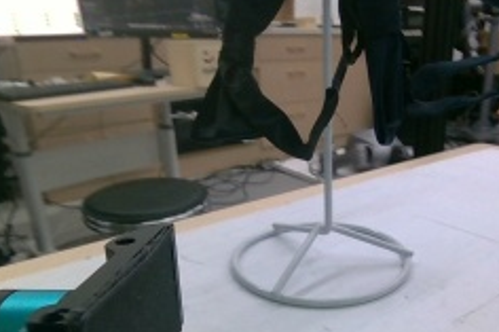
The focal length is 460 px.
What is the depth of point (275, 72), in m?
2.897
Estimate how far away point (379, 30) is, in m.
0.216
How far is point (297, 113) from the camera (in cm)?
310.0
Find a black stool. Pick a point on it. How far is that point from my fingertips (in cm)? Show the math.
Where the fingertips would meet: pixel (356, 258), depth ≈ 11.4 cm
Black stool: pixel (146, 201), depth ≈ 114.3 cm
Ahead = object depth − fingertip depth = 114.3 − 11.4 = 102.9 cm
Right of the fingertips ≈ -43.5 cm
Down from the fingertips ≈ -7.3 cm
Distance = √(ahead² + right² + down²) = √(102.9² + (-43.5)² + (-7.3)²) = 112.0 cm
